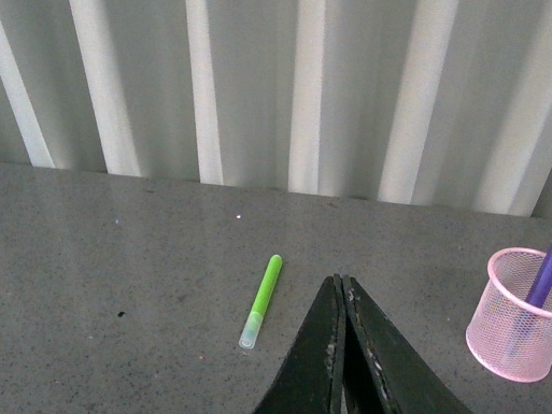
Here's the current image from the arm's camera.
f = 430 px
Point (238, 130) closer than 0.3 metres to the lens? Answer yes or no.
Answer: No
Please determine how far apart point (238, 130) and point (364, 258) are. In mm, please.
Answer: Around 264 millimetres
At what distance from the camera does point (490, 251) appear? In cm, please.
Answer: Around 56.6 centimetres
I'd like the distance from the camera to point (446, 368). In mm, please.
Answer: Around 406 millimetres
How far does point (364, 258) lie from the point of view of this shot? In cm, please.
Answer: Around 54.6 centimetres
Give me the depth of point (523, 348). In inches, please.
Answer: Around 14.7 inches
